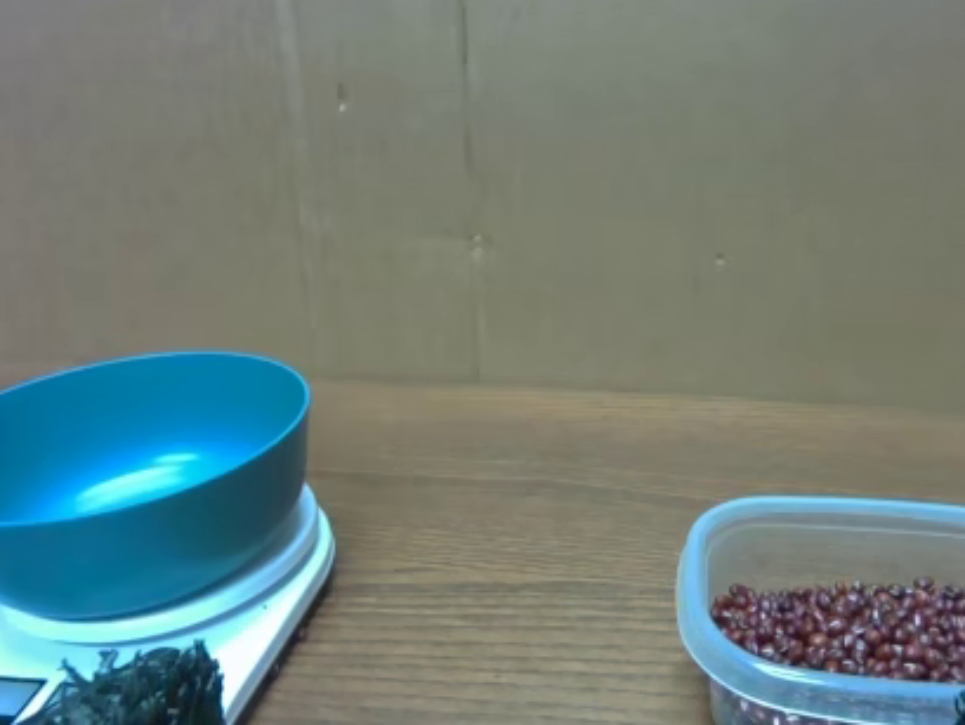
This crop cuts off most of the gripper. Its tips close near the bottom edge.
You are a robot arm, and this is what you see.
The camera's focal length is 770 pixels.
**Question:** How far forward is the blue bowl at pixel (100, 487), measured from the fingertips along where the gripper points, in centimetres?
**Answer:** approx. 27.6 cm

**Question:** how far left-right is the blue bowl relative to the hand
Report lengths in centimetres.
**Answer:** left by 26.4 cm

